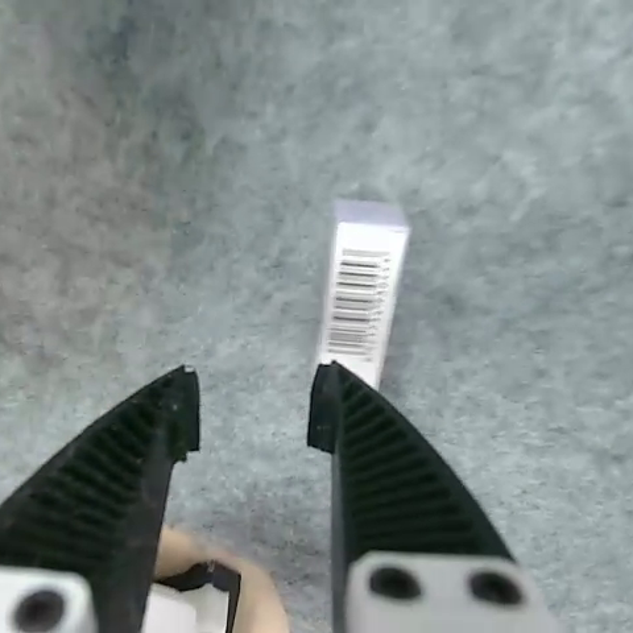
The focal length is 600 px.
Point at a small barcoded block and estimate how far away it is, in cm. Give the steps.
Pixel: (364, 284)
Opposite edges: (326, 288), (394, 296)
Size in the image = sqrt((394 - 326)**2 + (296 - 288)**2) = 68 px
Physical size ~ 1.6 cm
Depth = focal length * physical size / size in the image = 600 * 1.6 / 68 = 14.1 cm
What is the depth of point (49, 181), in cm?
14.4
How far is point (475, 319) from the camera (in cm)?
15.4
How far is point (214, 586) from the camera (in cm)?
20.2
